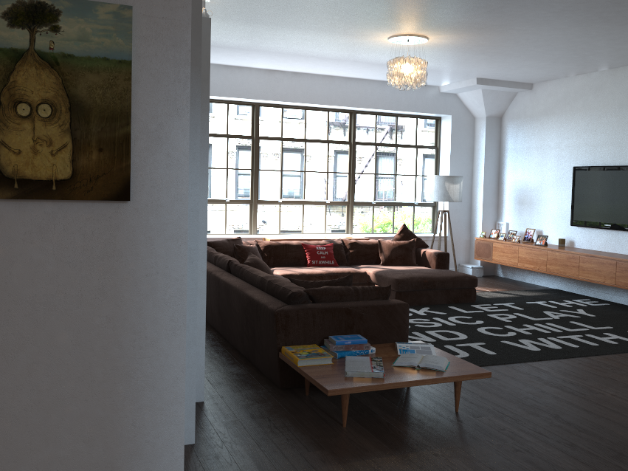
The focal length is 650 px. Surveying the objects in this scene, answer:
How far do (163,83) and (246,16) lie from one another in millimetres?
4473

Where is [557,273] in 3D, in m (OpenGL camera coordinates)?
(3.23, -0.50, -8.58)

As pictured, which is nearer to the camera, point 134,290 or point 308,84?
point 134,290

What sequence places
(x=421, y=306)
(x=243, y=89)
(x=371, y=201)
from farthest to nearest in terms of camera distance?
(x=371, y=201) → (x=243, y=89) → (x=421, y=306)

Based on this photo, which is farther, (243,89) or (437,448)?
(243,89)

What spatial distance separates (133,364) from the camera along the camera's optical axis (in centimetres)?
214

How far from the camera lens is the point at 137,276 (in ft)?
6.96

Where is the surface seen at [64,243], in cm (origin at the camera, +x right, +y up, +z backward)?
(-76, -3, -203)

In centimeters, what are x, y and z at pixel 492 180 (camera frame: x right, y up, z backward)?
(287, 88, -1038)

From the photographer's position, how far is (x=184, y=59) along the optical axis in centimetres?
212

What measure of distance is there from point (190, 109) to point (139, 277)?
59.3 inches

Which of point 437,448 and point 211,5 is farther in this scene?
point 211,5

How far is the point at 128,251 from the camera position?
210 cm

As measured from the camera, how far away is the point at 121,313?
6.93ft

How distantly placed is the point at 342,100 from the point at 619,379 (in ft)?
19.6

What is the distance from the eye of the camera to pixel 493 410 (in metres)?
4.15

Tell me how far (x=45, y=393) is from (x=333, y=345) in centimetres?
248

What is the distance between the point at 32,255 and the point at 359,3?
4388 mm

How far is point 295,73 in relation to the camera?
9.34 metres

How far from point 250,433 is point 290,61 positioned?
19.3 ft

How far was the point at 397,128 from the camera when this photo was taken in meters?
10.4

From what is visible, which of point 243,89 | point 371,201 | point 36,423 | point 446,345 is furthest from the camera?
point 371,201

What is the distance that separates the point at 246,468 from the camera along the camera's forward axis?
3268 millimetres
